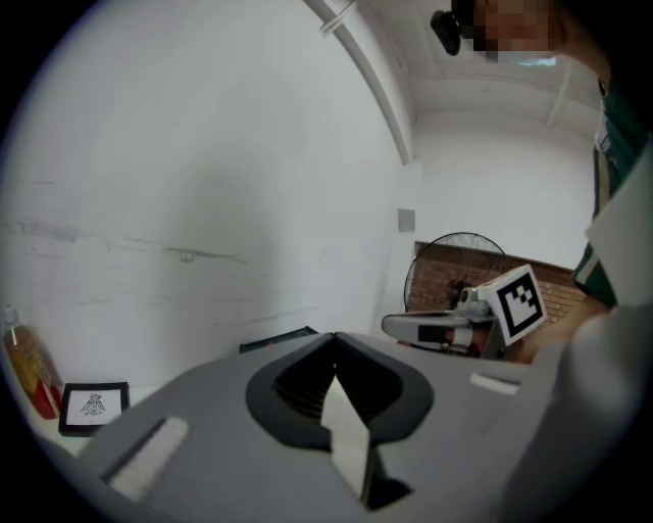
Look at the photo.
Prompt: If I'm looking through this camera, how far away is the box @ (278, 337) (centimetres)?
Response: 41.0cm

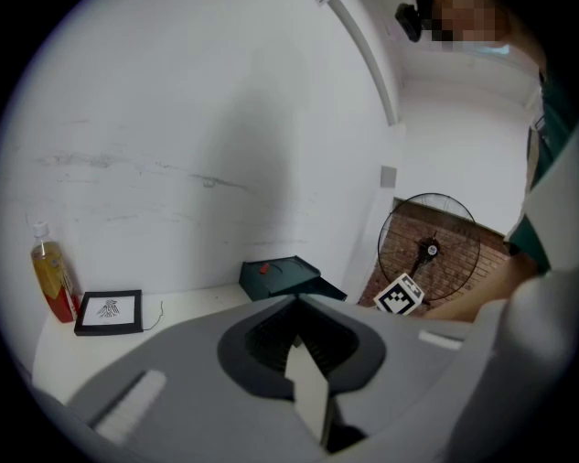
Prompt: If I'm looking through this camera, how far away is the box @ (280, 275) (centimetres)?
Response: 41.0cm

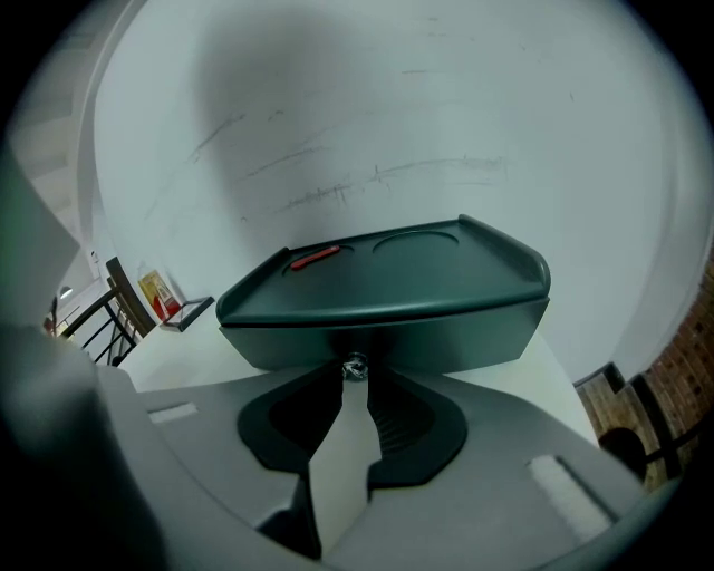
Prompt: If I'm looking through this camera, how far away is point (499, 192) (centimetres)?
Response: 15.6cm

